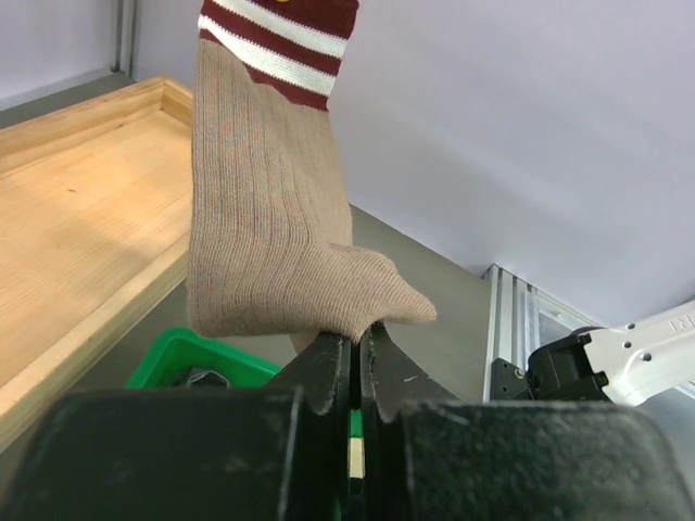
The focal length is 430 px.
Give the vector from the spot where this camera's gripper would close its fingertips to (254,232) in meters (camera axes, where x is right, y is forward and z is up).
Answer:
(-0.034, -0.005, 0.029)

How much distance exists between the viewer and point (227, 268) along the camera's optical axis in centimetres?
13.8

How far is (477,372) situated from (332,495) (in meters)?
0.530

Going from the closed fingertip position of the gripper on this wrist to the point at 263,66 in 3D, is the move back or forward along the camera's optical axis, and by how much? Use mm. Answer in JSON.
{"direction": "forward", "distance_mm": 48}

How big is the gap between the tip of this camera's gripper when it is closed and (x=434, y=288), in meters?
0.506

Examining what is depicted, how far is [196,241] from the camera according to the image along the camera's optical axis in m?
0.143

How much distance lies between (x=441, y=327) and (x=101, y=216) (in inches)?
17.52

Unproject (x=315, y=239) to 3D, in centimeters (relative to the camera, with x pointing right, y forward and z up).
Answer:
(-1.3, 14.5, 0.7)

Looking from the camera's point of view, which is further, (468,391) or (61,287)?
(468,391)

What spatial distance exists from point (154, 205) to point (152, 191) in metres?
0.025

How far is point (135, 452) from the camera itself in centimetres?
3.1

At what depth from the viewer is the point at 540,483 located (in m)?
0.029

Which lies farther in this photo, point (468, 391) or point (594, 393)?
point (468, 391)

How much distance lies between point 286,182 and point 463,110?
0.514 metres

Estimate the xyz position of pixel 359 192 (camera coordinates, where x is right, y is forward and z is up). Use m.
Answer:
(0.012, 0.722, 0.116)

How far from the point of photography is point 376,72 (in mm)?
609

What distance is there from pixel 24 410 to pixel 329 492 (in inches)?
13.54

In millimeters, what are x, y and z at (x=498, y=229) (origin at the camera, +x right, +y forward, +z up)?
(242, 702, 52)

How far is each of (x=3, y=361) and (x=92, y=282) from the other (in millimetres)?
101

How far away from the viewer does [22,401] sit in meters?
0.294

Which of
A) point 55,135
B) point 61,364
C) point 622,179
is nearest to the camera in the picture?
point 61,364

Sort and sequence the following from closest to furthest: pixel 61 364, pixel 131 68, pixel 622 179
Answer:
pixel 61 364
pixel 622 179
pixel 131 68

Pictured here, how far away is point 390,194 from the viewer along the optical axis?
2.329 feet

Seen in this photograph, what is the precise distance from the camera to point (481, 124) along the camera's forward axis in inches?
23.98

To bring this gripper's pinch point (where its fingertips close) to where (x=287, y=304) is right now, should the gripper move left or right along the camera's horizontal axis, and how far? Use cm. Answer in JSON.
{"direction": "left", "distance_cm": 2.0}

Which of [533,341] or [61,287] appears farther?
[533,341]

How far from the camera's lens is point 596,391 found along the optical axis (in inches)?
15.25
